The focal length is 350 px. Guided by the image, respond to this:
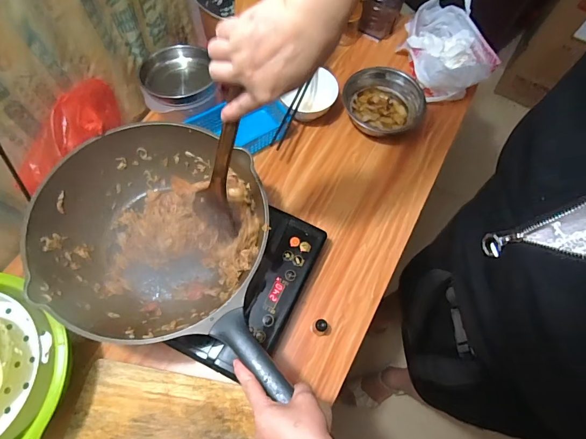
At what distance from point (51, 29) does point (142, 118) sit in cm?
24.9

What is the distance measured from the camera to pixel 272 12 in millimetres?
280

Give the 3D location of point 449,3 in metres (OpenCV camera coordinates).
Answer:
(0.346, -0.478, 0.780)

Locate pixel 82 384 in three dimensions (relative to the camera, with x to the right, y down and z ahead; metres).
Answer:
(-0.320, 0.251, 0.537)

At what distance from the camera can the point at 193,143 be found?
569 mm

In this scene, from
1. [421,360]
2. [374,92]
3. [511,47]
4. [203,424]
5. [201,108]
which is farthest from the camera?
[511,47]

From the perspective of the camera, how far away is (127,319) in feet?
1.64

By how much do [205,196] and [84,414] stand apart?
1.209 feet

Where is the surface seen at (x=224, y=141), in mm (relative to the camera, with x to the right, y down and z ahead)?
(-79, -91, 409)

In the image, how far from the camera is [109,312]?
0.50 meters

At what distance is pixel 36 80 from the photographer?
0.51m

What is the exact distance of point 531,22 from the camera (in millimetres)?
1720

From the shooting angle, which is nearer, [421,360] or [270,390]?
[270,390]

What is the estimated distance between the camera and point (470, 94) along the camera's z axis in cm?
77.6

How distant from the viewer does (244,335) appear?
43.7 centimetres

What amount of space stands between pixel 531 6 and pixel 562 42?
475 millimetres

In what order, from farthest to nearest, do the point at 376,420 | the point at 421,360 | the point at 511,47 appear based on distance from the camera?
the point at 511,47 → the point at 376,420 → the point at 421,360

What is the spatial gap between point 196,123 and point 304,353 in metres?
0.47

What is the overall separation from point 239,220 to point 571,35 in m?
1.49

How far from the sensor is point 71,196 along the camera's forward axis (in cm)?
54.8

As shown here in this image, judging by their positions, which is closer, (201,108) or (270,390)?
(270,390)

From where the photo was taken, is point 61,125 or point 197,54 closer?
point 61,125

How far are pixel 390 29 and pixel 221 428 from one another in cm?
90.0
